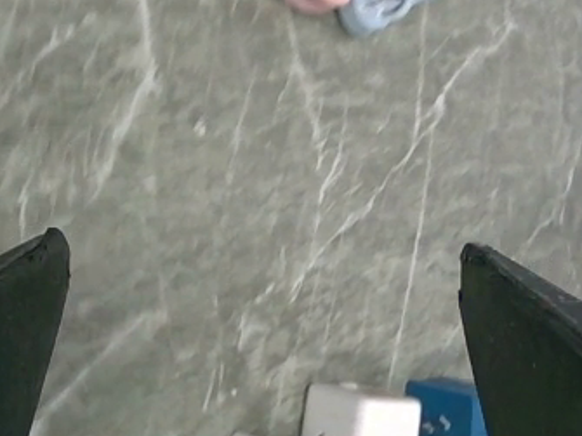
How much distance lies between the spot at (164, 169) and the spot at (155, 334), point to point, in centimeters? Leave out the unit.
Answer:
9.2
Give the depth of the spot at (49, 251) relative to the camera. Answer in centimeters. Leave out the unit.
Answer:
13.9
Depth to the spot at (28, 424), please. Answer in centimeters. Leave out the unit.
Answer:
12.9
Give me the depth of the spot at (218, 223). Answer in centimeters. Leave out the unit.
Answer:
40.7
